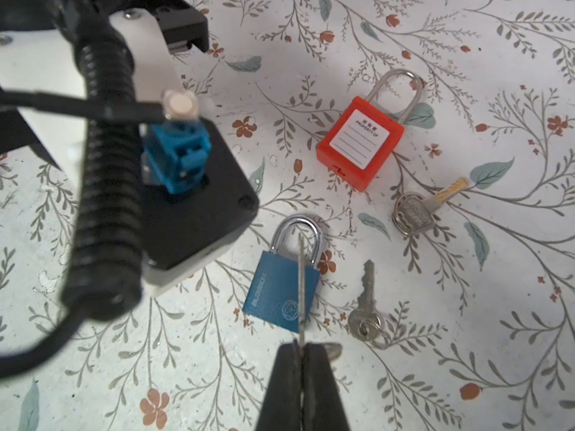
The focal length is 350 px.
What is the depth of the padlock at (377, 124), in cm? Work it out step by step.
Physical size: about 3.9 cm
Edge pixels: (350, 104), (399, 141)
Apparent size = sqrt((399 - 350)^2 + (141 - 104)^2) = 61 px
Distance = focal length * physical size / apparent size = 350 * 3.9 / 61 = 22.4 cm
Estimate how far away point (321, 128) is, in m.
0.248
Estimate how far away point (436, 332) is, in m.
0.203
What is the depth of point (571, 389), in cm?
19.0
